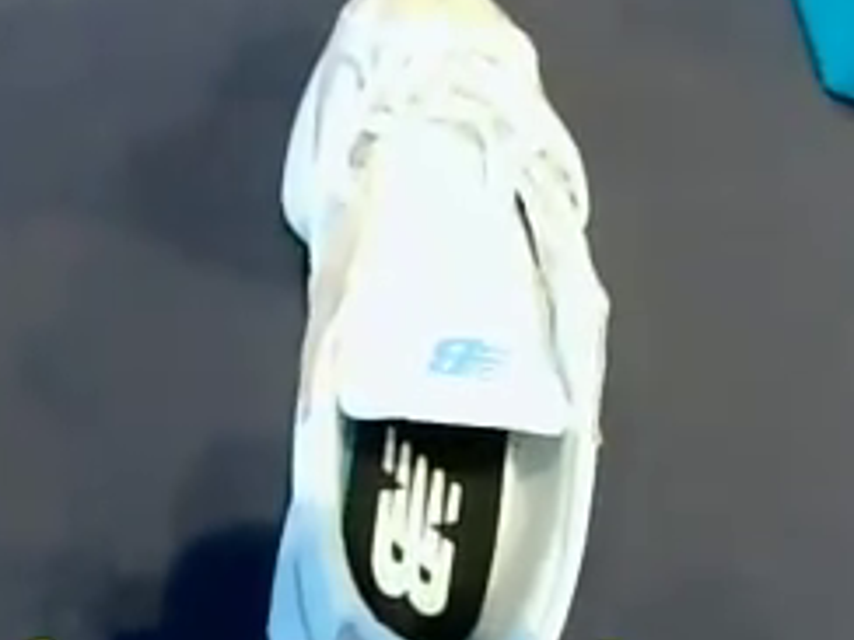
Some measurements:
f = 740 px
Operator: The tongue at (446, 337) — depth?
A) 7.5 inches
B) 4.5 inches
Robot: A)
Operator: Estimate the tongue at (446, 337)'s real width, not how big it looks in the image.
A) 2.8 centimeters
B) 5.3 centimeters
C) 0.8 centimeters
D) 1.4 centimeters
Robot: B)
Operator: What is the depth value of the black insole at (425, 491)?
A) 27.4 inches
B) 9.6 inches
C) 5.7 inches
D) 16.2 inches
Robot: B)
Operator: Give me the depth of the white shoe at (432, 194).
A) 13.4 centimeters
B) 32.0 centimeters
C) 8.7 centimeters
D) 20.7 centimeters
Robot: D)
